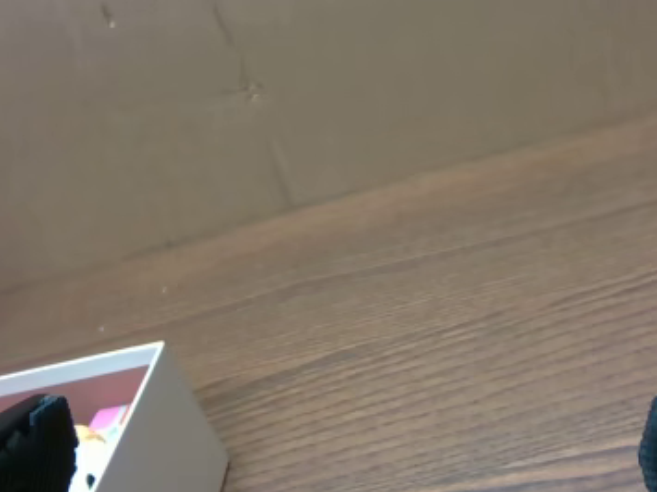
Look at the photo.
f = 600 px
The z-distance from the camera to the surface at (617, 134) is 559mm.
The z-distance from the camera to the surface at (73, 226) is 666mm.
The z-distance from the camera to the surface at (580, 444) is 293mm.
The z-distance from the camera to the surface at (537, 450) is 298mm.
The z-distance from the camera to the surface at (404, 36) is 556mm.
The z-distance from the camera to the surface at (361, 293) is 468mm.
